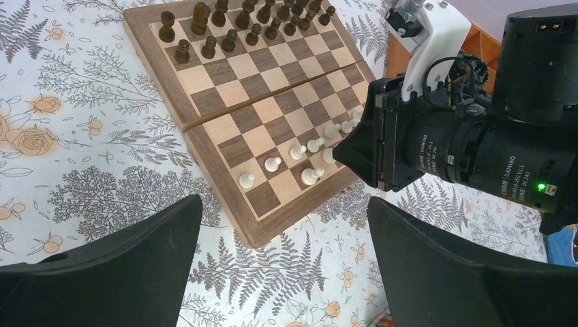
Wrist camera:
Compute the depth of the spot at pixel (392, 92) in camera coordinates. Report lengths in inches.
9.0 in.
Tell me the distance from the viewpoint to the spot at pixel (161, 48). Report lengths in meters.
0.318 m.
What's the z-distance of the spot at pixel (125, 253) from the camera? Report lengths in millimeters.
Approximately 80 mm.
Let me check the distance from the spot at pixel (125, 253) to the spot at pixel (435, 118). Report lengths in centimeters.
Just about 22.0 cm.
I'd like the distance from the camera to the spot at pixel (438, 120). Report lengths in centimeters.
22.0 cm.
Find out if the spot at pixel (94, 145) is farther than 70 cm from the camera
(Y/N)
N
